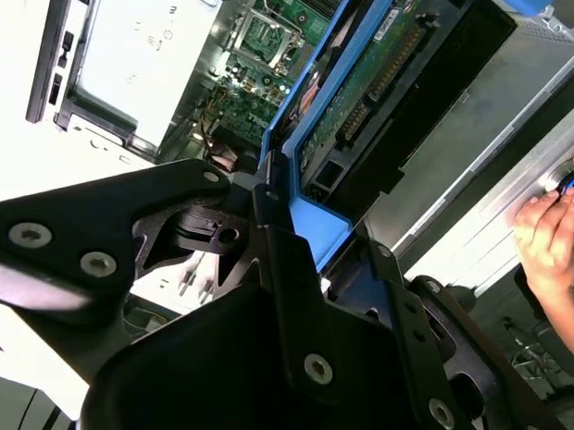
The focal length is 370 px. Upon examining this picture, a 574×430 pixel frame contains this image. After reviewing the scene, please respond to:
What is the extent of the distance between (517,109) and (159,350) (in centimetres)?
32.3

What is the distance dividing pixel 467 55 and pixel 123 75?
259mm

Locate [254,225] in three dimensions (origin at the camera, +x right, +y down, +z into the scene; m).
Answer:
(-0.009, 0.003, 0.104)

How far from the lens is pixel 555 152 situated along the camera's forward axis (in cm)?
47.1

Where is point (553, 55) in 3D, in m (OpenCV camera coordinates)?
(0.211, -0.126, 0.289)

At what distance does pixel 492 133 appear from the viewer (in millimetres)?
310

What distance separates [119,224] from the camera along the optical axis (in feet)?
0.252

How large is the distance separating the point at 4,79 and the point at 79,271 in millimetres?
302

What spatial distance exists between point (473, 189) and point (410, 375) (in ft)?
0.899

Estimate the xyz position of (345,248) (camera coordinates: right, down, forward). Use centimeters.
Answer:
(2.2, 1.2, 13.7)

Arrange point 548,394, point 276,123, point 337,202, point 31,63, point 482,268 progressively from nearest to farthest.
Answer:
1. point 337,202
2. point 276,123
3. point 31,63
4. point 482,268
5. point 548,394

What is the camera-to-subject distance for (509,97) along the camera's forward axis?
1.053 feet

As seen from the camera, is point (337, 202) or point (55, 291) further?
point (337, 202)

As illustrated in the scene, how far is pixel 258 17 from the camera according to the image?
36.8 cm

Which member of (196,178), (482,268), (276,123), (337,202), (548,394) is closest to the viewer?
(196,178)

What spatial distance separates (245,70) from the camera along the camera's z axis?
0.411 metres

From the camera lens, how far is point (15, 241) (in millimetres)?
63

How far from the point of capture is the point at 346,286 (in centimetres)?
12.6

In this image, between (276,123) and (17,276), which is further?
(276,123)

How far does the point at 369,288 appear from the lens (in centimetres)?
11.2

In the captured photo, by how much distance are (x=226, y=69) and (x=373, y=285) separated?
1.198 ft

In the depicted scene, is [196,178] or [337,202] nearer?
[196,178]
